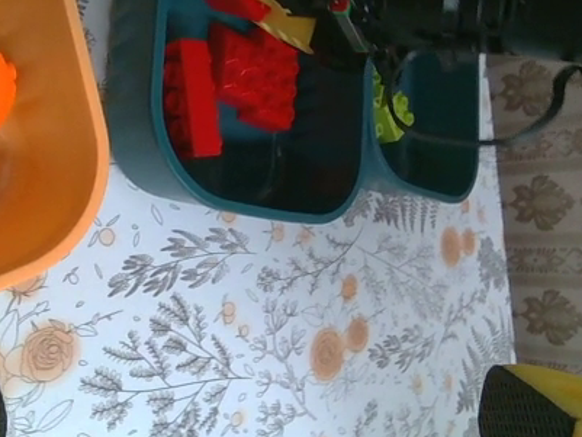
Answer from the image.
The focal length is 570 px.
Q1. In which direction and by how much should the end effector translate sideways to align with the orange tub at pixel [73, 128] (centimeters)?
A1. left: 6.8 cm

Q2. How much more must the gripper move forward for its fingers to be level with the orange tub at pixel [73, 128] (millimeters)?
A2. roughly 153 mm

